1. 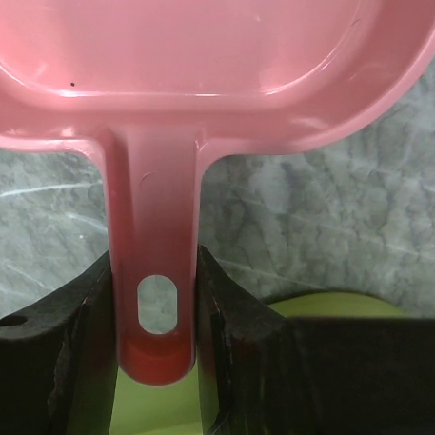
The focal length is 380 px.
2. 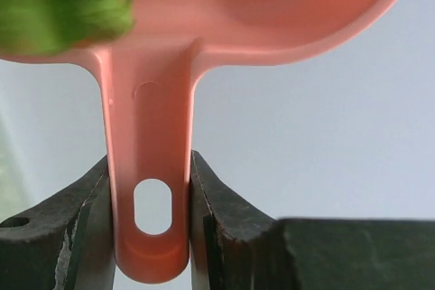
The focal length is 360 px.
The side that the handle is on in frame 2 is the left.
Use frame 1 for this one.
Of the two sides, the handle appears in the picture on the left.
